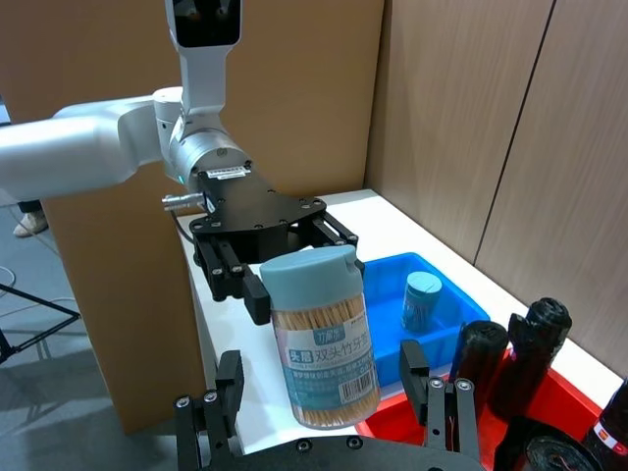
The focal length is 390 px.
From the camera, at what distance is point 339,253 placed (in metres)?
0.179

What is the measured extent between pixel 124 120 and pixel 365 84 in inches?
25.07

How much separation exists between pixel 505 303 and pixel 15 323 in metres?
1.614

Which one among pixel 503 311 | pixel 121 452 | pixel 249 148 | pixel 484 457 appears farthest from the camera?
pixel 121 452

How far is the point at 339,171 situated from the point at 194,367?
2.129ft

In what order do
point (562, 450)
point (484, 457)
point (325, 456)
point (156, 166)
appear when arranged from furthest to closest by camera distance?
1. point (156, 166)
2. point (484, 457)
3. point (562, 450)
4. point (325, 456)

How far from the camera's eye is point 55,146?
0.336 m

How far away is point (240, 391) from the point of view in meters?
0.155

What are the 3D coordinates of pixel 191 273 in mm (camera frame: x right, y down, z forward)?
(-213, 66, 683)

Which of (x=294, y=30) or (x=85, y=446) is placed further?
(x=85, y=446)

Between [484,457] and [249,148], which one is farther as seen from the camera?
[249,148]

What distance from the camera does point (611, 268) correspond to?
20.03 inches

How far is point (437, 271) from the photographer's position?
592 millimetres

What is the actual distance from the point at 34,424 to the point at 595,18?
1.513 meters

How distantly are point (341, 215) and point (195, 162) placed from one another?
1.996 feet

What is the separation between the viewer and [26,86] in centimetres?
61.4

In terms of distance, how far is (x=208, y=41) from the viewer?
24.6 cm

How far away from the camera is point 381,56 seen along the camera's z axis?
86.2 centimetres

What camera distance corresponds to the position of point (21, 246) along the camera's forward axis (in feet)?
5.962

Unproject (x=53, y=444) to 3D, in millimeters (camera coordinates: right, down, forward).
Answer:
(-699, 562, 1034)

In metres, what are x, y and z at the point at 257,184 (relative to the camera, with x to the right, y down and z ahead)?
(-0.039, -0.037, 0.277)

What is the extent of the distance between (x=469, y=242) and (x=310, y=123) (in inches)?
16.80
